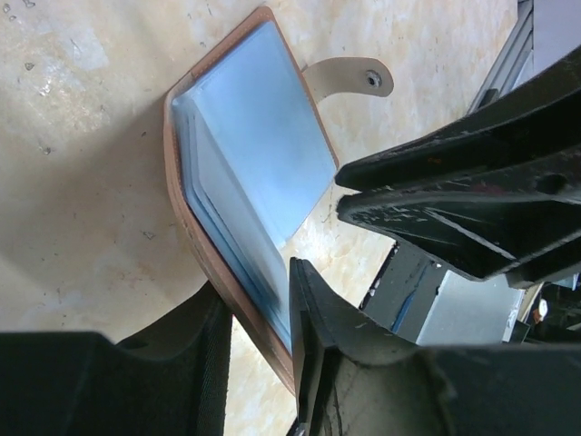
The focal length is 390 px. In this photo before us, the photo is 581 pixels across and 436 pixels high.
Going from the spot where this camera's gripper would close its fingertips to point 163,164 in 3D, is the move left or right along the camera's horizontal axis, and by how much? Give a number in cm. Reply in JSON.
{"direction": "left", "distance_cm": 4.3}

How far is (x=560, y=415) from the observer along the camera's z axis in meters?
0.032

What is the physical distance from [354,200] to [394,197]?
1.7 cm

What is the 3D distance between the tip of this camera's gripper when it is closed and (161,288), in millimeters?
50

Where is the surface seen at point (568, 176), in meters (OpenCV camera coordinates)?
(0.099, -0.015, 0.144)

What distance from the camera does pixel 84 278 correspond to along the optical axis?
5.47 inches

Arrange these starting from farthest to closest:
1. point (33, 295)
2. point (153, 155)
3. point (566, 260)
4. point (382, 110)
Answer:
point (382, 110) > point (566, 260) > point (153, 155) > point (33, 295)

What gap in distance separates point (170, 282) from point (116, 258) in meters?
0.028

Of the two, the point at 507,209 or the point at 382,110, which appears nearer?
the point at 507,209

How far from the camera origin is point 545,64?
63.8 cm

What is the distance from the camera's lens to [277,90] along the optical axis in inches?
7.56

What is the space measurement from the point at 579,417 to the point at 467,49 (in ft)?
1.502

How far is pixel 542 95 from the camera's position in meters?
0.163

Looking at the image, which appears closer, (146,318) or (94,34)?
(94,34)

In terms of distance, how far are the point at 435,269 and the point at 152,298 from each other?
12.77 inches

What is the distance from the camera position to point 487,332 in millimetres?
656

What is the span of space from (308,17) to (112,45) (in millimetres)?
118

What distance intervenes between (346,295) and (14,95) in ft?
0.780

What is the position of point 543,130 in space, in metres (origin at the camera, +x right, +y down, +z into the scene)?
(0.105, -0.036, 0.168)

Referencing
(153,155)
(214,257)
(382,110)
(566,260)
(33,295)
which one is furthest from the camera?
(382,110)

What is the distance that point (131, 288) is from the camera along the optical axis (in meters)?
0.154

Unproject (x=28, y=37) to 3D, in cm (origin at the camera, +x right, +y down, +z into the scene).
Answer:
(-8.1, -5.6, 11.5)

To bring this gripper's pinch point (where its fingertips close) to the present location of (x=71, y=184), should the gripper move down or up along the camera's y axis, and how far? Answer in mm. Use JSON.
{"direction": "up", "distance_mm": 31}

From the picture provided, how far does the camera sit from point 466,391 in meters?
0.033

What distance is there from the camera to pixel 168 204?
0.162 metres

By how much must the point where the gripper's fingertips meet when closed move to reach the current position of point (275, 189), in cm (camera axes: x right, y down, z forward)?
(0.1, -3.4, 5.2)
